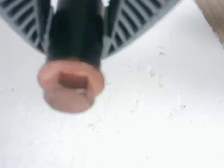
The distance from the camera to the spot at pixel (152, 147) is 20.6 cm.
